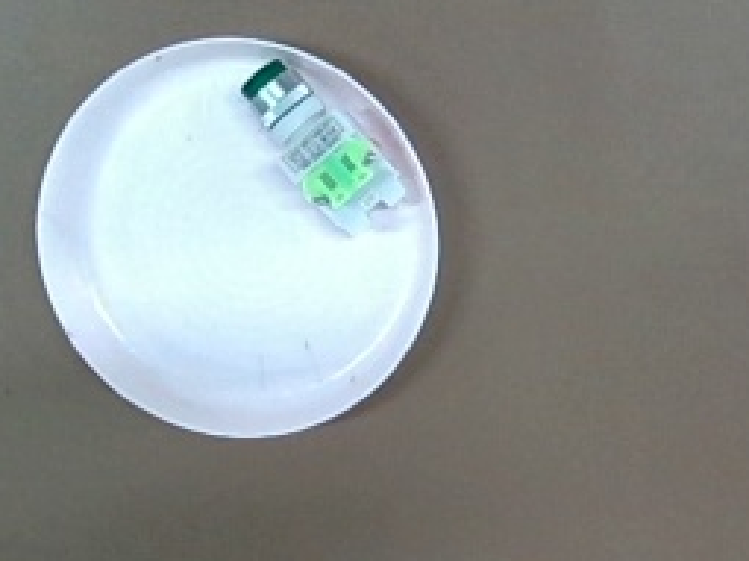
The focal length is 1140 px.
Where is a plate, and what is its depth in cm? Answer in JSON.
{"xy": [201, 283], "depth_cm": 54.2}
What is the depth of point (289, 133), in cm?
50.7
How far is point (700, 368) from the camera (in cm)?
54.5
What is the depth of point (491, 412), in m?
0.552
